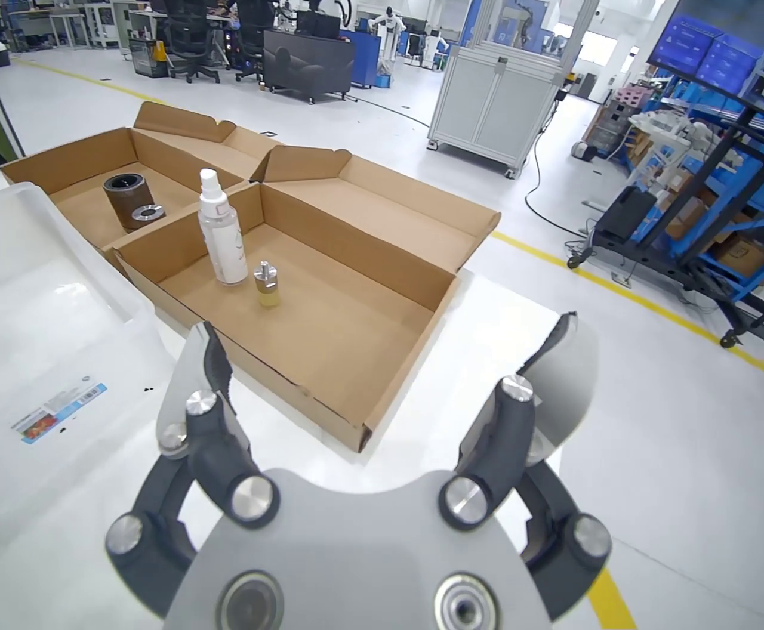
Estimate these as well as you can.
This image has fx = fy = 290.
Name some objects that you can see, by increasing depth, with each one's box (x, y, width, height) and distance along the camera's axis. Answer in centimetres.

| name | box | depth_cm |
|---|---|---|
| white spray bottle | [198, 169, 50, 116] | 29.7 |
| dark metal cylinder | [103, 173, 51, 59] | 35.4 |
| brown cardboard box | [118, 147, 382, 305] | 39.2 |
| brown cardboard box | [0, 102, 279, 166] | 46.3 |
| brown cardboard box | [668, 169, 26, 25] | 154.4 |
| black office chair | [165, 0, 55, 84] | 299.4 |
| black office chair | [235, 0, 41, 82] | 314.6 |
| blue cabinet | [340, 30, 41, 58] | 366.9 |

